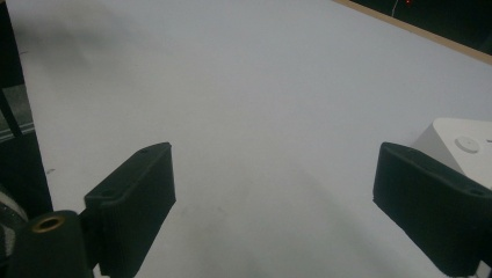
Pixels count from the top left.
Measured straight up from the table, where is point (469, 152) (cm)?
3.4 cm
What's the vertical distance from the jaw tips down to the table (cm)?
6.8 cm
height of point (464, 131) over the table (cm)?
3.3 cm
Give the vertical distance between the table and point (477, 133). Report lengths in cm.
3.4 cm
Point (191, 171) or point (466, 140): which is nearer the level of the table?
point (191, 171)
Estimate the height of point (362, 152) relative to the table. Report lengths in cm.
0.0 cm
